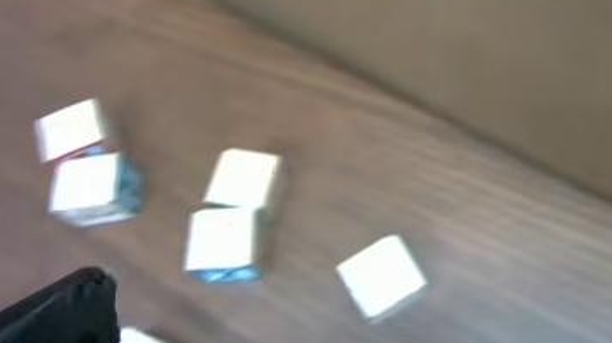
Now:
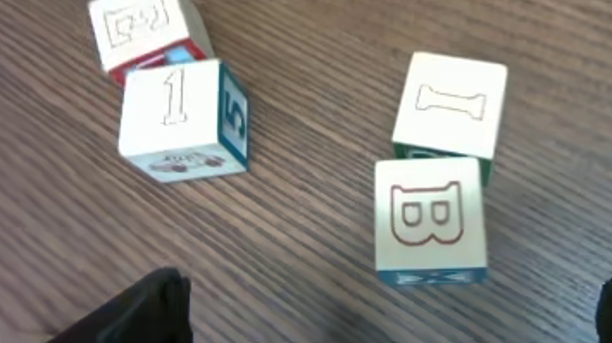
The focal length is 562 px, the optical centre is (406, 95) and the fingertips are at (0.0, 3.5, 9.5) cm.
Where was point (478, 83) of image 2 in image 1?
[259, 167]
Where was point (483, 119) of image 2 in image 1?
[260, 187]
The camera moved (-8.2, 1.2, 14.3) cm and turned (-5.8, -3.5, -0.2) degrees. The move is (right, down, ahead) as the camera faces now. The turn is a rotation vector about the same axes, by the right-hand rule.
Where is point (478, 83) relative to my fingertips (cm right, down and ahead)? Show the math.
Same point in image 1: (259, 167)
Lens distortion: small
Without the rotation = (259, 167) rotated by (5.8, 3.5, 0.2) degrees = (296, 109)
Parallax in x = 296 - 478 = -182 px
Pixels from centre = 296 - 406 = -110 px
Depth = (focal length * move right - pixels from centre * move ahead) / parallax = (562 * (-8.2) - (-110) * 14.3) / (-182) = (-4608.4 - (-1573)) / (-182) = -3035.4 / (-182) = 16.7 cm
Right of the camera = (x - centre x) * depth / focal length = (478 - 406) * 16.7 / 562 = 2.1 cm
Down from the camera = (y - centre y) * depth / focal length = (83 - 95) * 16.7 / 562 = -0.4 cm
Offset = (right, down, depth) - fingertips = (2.1, -0.4, 16.7) - (0.0, 3.5, 9.5) = (2.1, -3.9, 7.2) cm
Between the fingers? no
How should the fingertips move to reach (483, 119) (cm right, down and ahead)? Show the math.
Same point in image 1: (260, 187)
Lens distortion: small
Without the rotation = (260, 187) rotated by (5.8, 3.5, 0.2) degrees = (297, 128)
Parallax in x = 297 - 483 = -186 px
Pixels from centre = 297 - 406 = -109 px
Depth = (focal length * move right - pixels from centre * move ahead) / parallax = (562 * (-8.2) - (-109) * 14.3) / (-186) = (-4608.4 - (-1558.7)) / (-186) = -3049.7 / (-186) = 16.4 cm
Right of the camera = (x - centre x) * depth / focal length = (483 - 406) * 16.4 / 562 = 2.2 cm
Down from the camera = (y - centre y) * depth / focal length = (119 - 95) * 16.4 / 562 = 0.7 cm
Offset = (right, down, depth) - fingertips = (2.2, 0.7, 16.4) - (0.0, 3.5, 9.5) = (2.2, -2.8, 6.9) cm
Between the fingers? no
